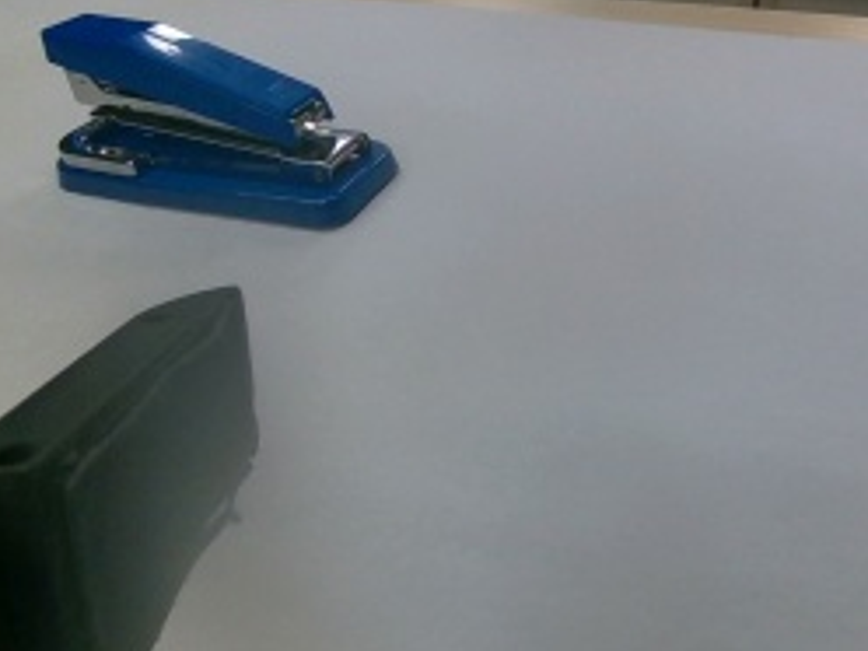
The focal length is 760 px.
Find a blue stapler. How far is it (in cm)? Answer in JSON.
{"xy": [208, 134], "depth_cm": 27.8}
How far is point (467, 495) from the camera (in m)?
0.173
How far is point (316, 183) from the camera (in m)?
0.266
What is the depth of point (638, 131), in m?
0.311
